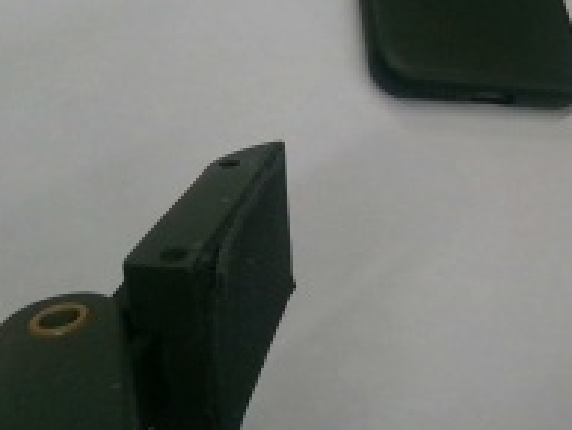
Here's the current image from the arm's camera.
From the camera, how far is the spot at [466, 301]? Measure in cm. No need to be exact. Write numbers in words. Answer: seventeen centimetres
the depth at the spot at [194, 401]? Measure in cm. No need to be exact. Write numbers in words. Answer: eight centimetres
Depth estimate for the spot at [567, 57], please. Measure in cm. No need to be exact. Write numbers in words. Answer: twenty centimetres
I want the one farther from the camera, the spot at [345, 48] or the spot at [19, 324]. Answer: the spot at [345, 48]
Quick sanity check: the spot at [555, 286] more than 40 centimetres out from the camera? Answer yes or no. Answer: no
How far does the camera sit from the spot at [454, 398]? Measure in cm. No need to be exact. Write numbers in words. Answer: sixteen centimetres
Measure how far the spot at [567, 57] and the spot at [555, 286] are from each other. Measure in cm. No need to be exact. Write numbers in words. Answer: eight centimetres
